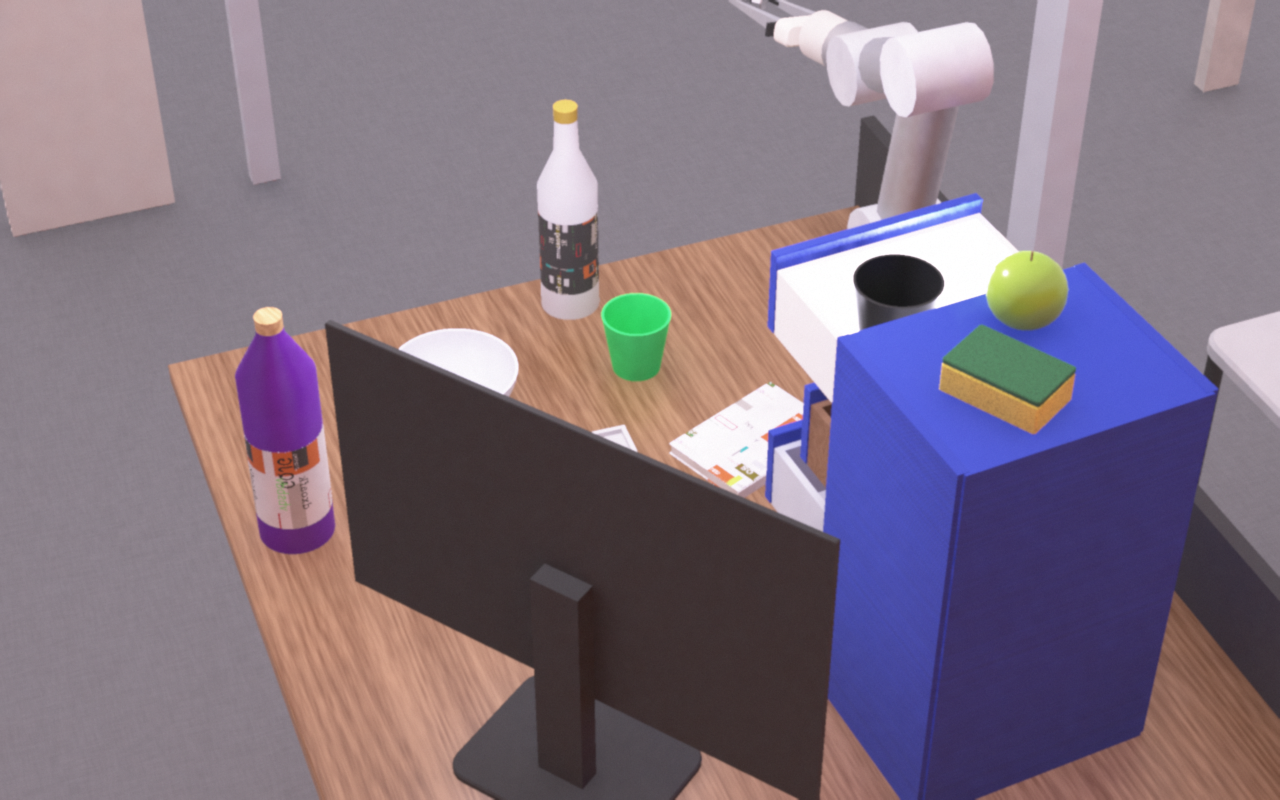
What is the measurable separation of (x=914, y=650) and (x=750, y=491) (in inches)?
20.47

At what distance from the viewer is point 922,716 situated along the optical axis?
210.6cm

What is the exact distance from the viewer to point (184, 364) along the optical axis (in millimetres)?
2756

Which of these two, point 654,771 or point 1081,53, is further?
point 1081,53

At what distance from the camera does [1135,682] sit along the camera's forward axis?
221.4cm

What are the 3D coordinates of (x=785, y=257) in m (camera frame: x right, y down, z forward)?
(0.146, -0.143, 2.174)

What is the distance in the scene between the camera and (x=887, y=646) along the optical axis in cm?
213.6

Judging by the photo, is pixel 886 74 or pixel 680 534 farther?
pixel 886 74

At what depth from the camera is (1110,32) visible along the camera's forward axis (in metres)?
4.877

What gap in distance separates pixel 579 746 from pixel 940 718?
360 mm

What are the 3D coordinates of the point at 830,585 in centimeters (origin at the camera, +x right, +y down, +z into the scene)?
(16.3, 15.9, 186.5)

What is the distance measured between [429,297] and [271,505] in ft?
5.602

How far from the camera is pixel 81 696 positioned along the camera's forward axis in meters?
3.345

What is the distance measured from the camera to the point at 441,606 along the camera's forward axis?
2.220 metres

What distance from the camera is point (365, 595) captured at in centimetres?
243.9

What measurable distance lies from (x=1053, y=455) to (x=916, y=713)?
33.1 centimetres

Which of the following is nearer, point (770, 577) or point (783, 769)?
point (770, 577)
